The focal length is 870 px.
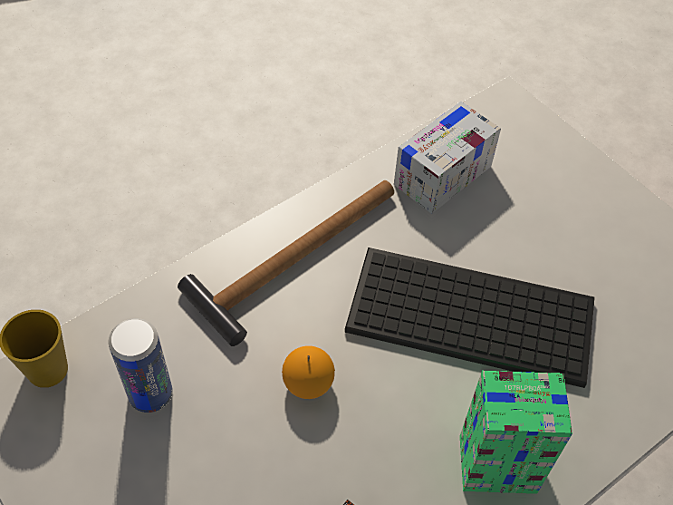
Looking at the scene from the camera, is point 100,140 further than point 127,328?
Yes

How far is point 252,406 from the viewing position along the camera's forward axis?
3.403 ft

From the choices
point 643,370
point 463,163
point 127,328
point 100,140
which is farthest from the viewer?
point 100,140

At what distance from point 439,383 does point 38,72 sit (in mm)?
1729

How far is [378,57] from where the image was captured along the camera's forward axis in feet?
7.984

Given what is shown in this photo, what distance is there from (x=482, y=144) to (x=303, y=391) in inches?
16.93

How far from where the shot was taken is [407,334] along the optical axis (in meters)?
1.083

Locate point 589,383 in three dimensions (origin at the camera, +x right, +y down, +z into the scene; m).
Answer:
(0.309, 0.161, 1.067)

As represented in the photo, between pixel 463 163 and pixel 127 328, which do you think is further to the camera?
pixel 463 163

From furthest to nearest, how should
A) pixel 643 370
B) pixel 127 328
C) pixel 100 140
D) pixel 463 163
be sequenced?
1. pixel 100 140
2. pixel 463 163
3. pixel 643 370
4. pixel 127 328

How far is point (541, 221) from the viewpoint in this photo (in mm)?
1213

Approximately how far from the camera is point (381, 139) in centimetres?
225.2

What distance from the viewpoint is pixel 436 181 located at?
1.162 meters

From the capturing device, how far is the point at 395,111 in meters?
2.313

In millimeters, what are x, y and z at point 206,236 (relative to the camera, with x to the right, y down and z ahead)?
(-306, -39, 2055)

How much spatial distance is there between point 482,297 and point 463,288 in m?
0.027

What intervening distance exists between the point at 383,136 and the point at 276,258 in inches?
46.59

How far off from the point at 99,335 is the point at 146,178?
1.118 meters

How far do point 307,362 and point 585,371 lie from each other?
0.341m

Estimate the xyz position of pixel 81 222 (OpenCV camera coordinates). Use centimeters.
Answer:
(-60.5, -7.1, 206.8)

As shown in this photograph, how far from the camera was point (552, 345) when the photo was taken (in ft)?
3.547

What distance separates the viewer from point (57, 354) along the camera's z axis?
100.0cm
